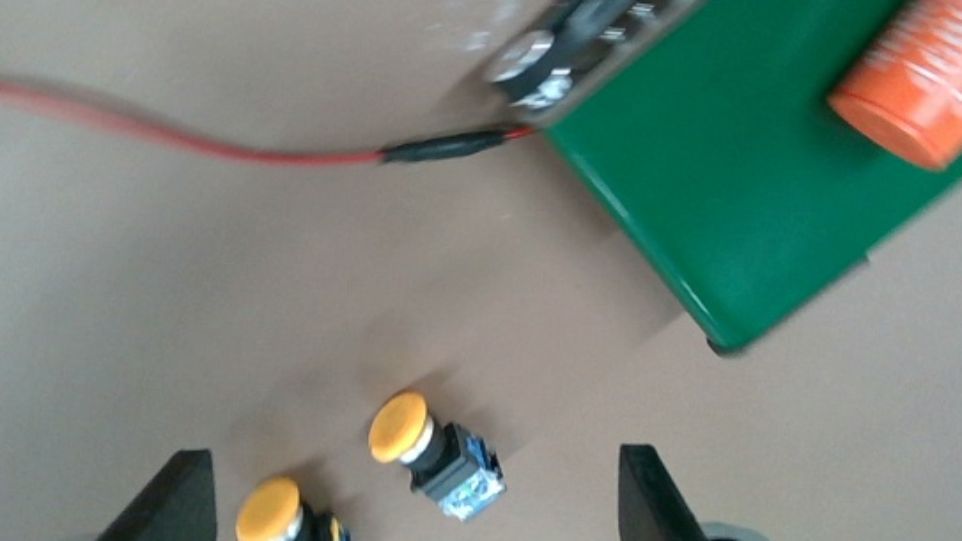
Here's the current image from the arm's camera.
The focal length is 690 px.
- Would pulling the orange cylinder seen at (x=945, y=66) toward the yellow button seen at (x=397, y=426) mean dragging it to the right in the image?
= no
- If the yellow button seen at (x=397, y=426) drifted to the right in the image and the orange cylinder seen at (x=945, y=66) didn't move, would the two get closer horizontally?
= yes
